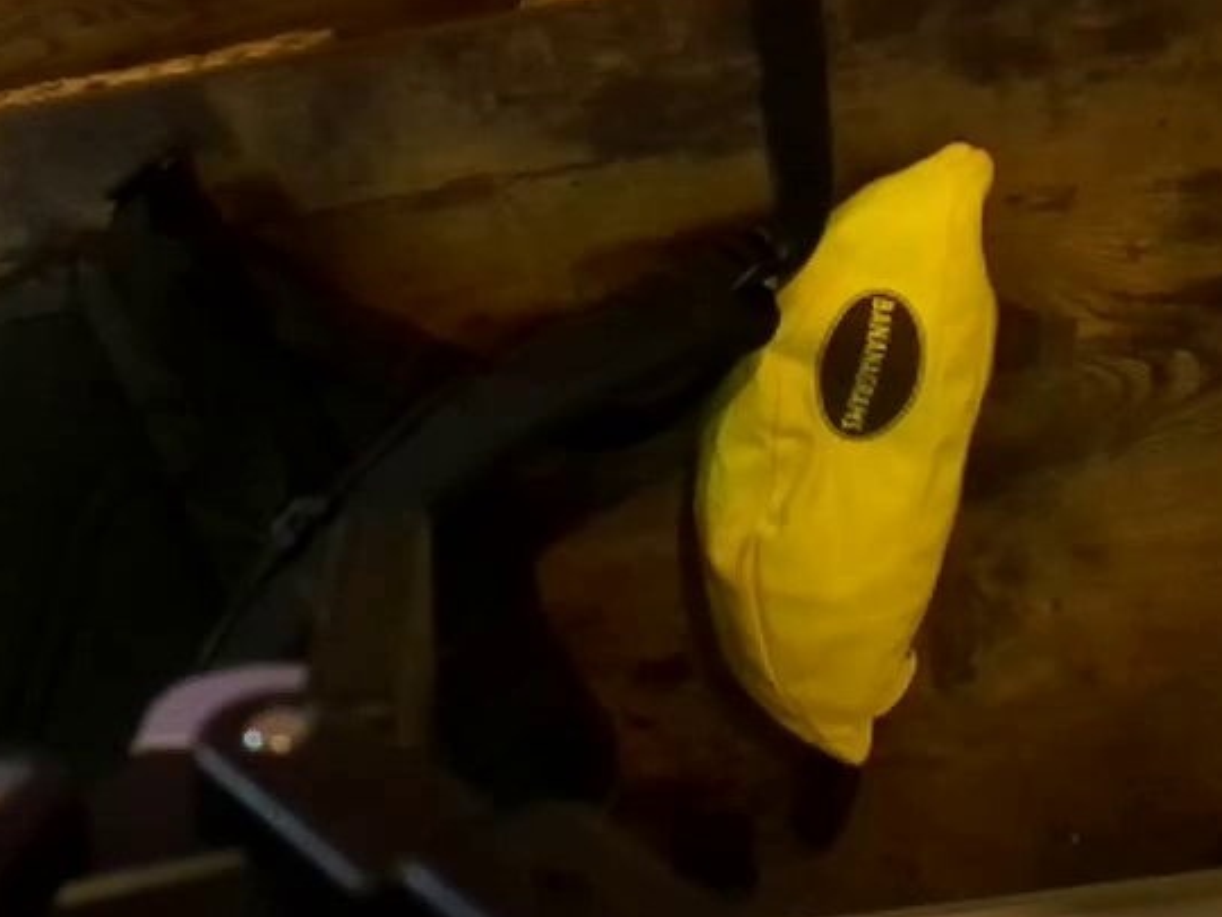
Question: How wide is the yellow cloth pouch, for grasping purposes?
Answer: 8.1 centimeters

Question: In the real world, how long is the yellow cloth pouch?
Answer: 18.2 centimeters

